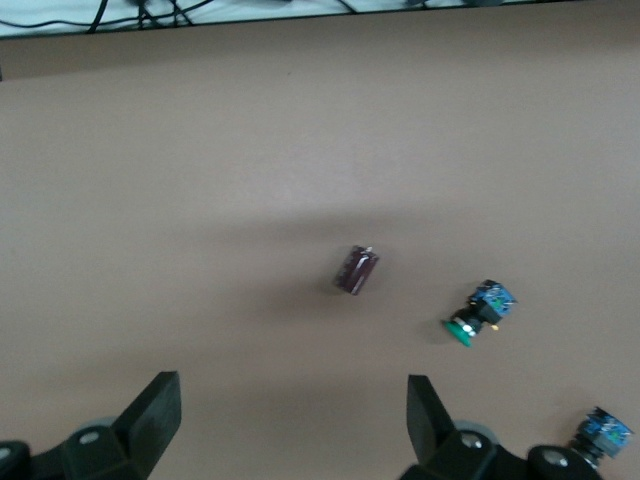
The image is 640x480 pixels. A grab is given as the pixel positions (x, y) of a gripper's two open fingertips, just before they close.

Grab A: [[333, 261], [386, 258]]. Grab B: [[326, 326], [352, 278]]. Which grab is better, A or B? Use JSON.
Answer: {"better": "A", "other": "finger_hits_object"}

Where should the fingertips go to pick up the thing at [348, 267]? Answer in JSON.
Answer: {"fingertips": [[337, 257], [378, 279]]}

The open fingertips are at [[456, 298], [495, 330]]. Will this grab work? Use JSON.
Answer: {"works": true}

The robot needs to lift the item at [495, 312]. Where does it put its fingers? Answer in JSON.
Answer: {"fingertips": [[449, 337], [499, 279]]}

